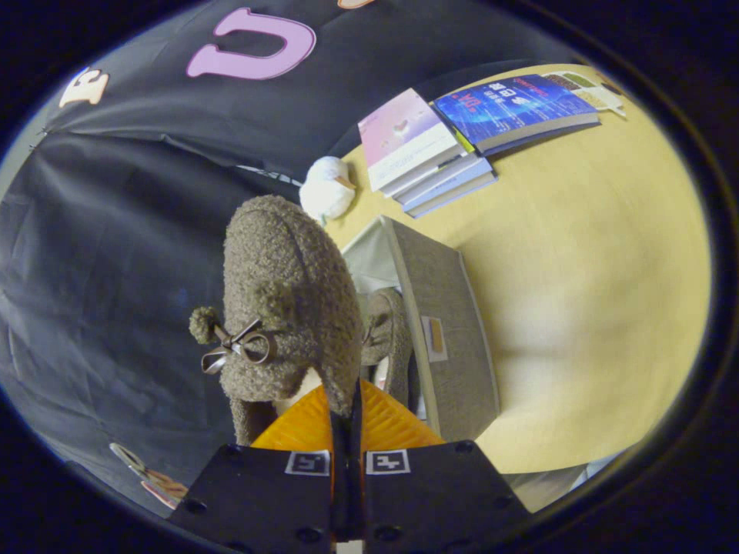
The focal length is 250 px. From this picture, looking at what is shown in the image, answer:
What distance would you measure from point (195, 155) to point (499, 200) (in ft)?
2.93

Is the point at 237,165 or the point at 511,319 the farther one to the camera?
the point at 237,165

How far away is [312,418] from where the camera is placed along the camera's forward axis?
0.10m

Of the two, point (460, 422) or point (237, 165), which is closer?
point (460, 422)

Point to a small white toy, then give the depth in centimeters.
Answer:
(327, 188), 52.8 centimeters

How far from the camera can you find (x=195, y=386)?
52.2 cm

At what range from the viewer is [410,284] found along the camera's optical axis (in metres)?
0.21

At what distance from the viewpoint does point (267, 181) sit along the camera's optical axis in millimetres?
816

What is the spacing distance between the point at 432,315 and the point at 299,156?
82.5 cm

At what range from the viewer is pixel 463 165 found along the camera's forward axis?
319mm

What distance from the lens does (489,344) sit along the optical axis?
0.967 ft

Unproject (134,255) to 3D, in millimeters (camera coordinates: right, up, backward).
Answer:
(-631, 79, -459)

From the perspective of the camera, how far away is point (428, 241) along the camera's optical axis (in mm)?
287

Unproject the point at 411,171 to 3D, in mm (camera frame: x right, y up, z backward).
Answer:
(64, 176, -338)

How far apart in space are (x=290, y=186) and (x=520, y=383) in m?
0.98

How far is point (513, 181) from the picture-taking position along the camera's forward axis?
30.8 centimetres

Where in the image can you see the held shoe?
(289, 292)

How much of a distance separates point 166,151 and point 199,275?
514mm

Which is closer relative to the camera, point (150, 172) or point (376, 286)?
point (376, 286)

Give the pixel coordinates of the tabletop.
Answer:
(589, 292)
